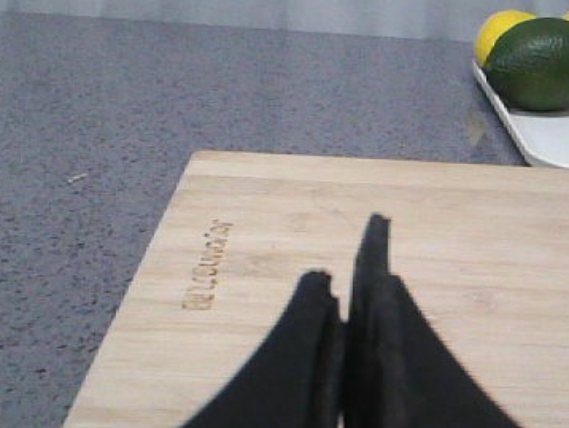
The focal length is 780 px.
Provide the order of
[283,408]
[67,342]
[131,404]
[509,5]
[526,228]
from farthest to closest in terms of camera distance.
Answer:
[509,5] > [526,228] > [67,342] > [131,404] > [283,408]

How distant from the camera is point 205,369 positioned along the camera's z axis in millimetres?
246

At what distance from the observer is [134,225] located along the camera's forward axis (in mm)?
369

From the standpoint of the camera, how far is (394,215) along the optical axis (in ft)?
1.141

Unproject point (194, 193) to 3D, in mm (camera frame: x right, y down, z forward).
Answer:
(-41, -10, 364)

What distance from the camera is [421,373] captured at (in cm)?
8.8

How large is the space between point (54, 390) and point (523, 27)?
400 mm

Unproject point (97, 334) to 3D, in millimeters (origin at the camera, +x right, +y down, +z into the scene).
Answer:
(-66, 42, 291)

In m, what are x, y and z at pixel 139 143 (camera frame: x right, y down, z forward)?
(-0.085, -0.041, 0.466)

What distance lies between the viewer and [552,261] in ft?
1.028

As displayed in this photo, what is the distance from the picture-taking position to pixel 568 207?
1.187 feet

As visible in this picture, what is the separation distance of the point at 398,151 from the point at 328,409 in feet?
1.262

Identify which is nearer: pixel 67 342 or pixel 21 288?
pixel 67 342

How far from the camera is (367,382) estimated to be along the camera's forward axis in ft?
0.335

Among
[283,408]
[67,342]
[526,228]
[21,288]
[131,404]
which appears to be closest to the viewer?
[283,408]

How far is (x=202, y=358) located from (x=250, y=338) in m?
0.018

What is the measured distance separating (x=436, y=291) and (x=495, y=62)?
289 millimetres

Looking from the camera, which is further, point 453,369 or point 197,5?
point 197,5

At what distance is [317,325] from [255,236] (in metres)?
0.224

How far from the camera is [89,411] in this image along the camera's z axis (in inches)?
9.00

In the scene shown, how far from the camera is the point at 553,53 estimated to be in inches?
19.99

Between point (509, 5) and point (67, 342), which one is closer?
point (67, 342)
